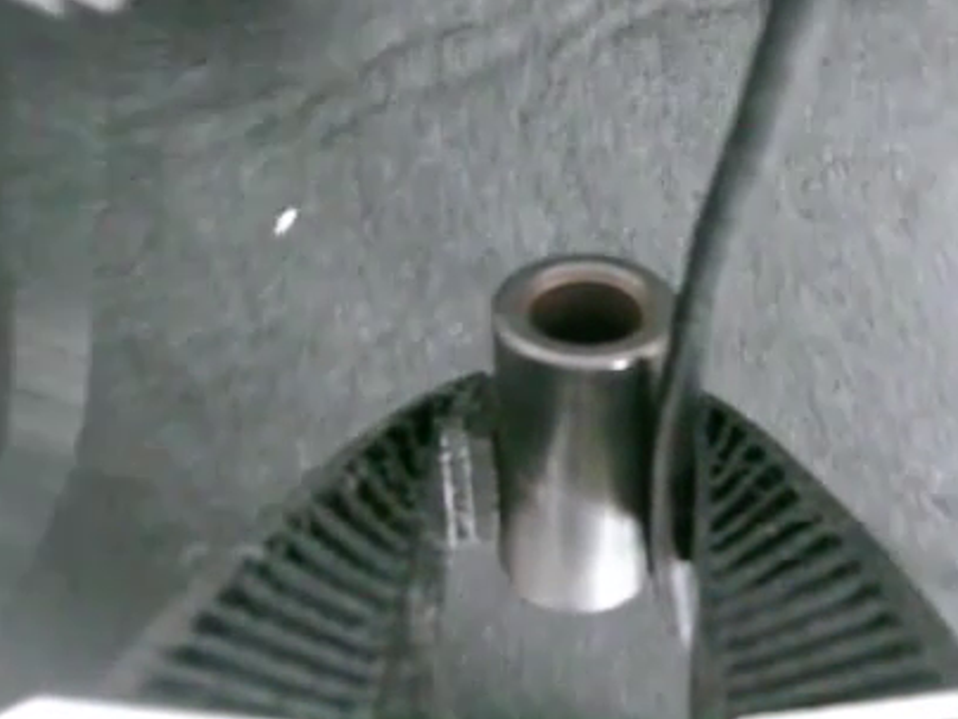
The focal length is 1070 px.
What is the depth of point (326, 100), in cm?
18.8
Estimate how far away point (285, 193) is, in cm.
19.8
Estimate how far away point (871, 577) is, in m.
0.09
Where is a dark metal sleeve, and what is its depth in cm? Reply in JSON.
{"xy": [572, 411], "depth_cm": 10.8}
